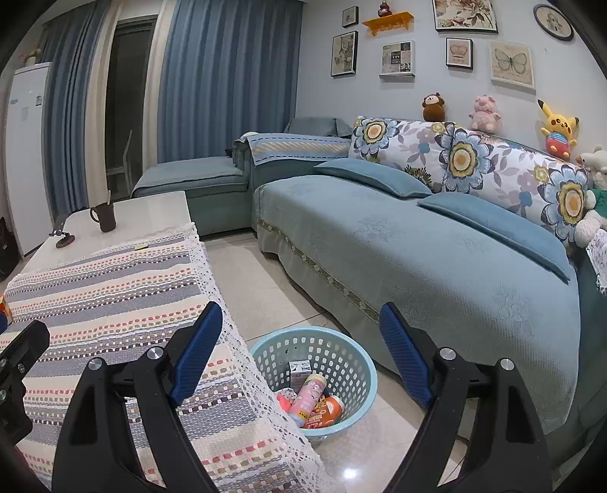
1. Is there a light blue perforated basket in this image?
yes
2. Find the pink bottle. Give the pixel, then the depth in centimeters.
[308, 394], 45.1 cm
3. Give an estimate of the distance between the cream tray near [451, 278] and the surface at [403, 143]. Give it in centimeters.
I don't see a cream tray.
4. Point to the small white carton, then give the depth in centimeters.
[299, 369], 52.4 cm
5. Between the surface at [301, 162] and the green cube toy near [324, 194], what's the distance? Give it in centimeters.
I don't see any green cube toy in this image.
